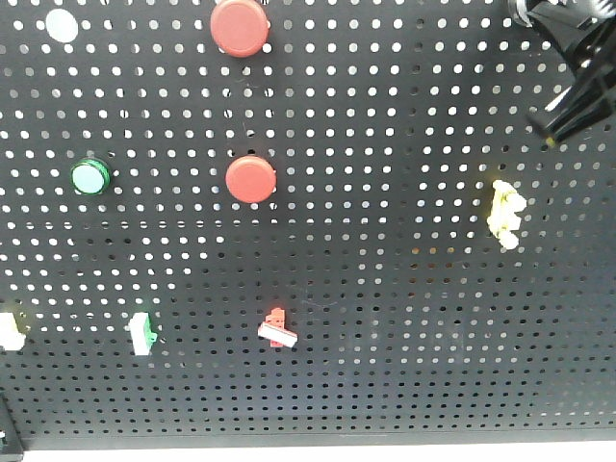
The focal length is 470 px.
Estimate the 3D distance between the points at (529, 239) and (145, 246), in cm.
34.2
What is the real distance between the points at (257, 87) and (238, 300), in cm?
19.5
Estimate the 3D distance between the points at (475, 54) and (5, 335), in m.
0.475
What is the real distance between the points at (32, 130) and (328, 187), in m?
0.237
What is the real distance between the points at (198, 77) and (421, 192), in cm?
20.0
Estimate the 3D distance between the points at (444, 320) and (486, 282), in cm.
5.4
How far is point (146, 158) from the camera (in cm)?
38.0
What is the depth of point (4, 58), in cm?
34.3
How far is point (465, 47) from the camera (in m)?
0.350
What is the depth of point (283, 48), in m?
0.346
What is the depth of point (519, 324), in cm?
46.1
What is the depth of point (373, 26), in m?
0.342
